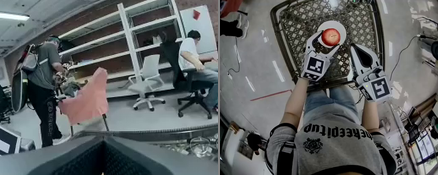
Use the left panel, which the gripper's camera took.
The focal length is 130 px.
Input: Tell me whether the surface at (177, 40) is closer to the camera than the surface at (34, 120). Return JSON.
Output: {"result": true}
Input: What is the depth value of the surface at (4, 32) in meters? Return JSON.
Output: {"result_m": 3.03}
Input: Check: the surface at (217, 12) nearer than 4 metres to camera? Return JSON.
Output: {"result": true}
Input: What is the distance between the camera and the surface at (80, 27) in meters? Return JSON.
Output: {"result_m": 2.39}
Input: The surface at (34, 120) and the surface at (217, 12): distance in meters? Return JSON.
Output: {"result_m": 4.47}
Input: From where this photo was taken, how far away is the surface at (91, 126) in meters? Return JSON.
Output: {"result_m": 1.82}
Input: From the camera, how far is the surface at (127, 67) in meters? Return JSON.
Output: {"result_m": 2.77}
